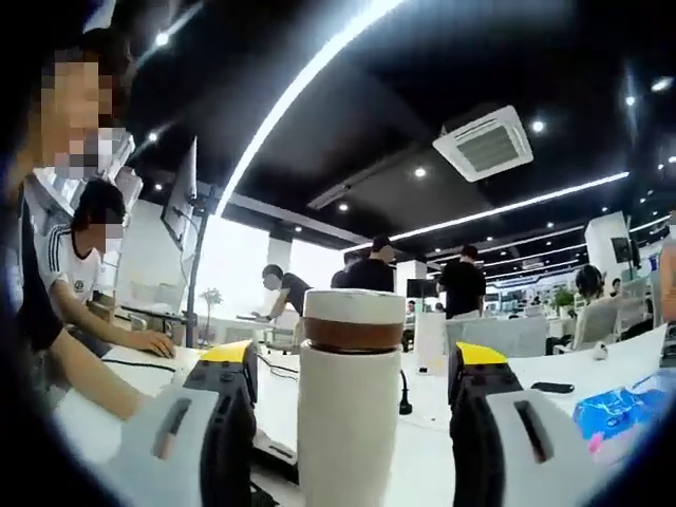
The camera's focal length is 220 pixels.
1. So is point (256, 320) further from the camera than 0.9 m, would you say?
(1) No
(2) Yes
(2) Yes
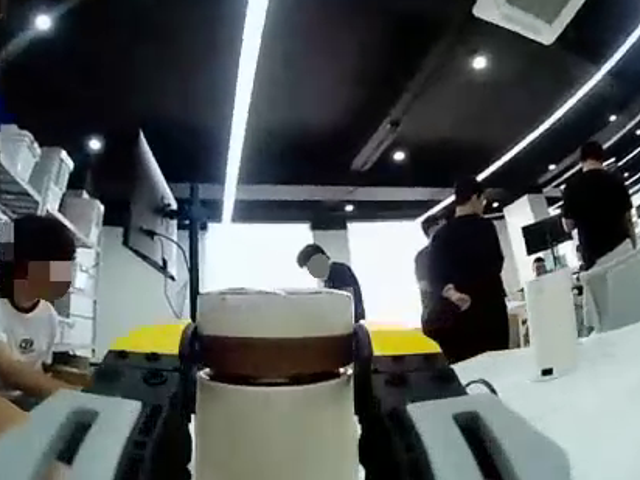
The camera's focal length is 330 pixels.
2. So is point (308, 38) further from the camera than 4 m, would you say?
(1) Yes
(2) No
(2) No
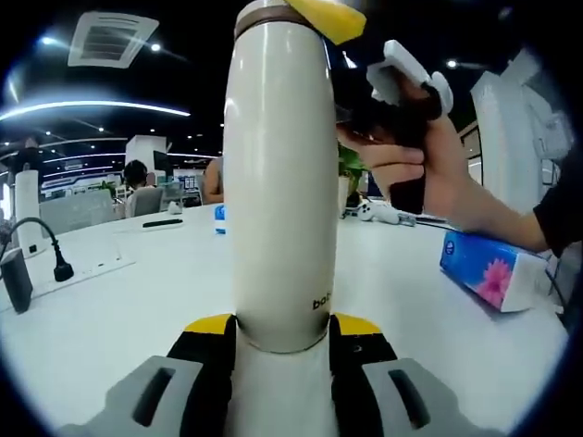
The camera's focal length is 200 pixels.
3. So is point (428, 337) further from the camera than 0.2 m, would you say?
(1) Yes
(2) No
(2) No
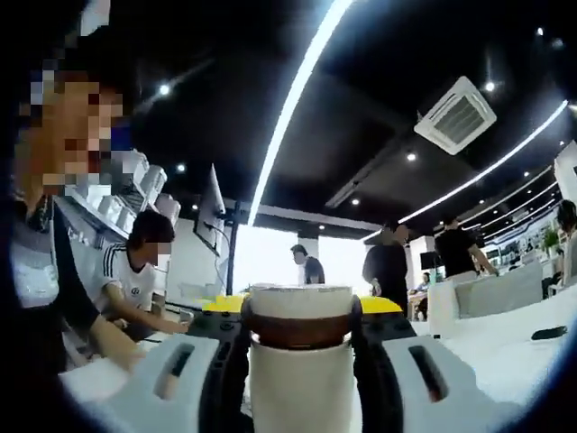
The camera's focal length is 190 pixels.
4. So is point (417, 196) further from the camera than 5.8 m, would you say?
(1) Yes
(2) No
(2) No
